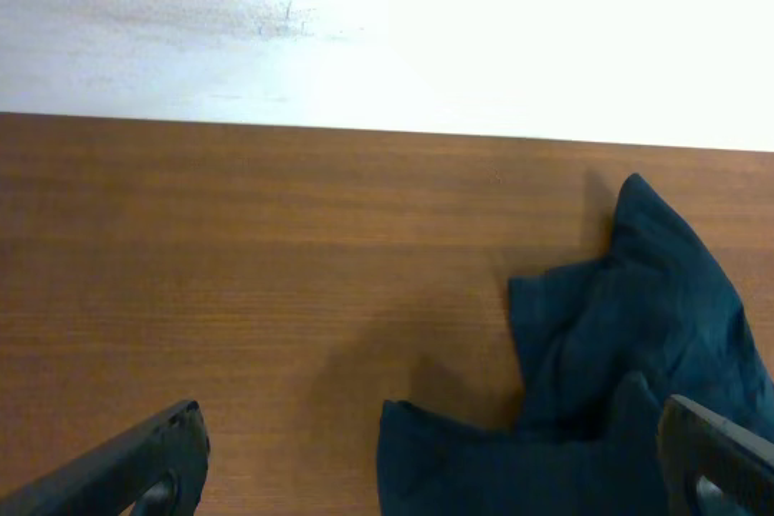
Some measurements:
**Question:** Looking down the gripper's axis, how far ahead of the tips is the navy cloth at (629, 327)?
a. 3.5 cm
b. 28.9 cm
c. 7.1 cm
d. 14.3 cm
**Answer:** b.

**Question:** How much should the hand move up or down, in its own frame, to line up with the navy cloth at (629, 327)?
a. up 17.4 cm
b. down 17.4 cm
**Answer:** b.

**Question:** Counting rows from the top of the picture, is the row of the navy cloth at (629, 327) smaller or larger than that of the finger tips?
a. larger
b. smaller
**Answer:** b.

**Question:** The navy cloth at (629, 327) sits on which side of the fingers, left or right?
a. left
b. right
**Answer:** b.

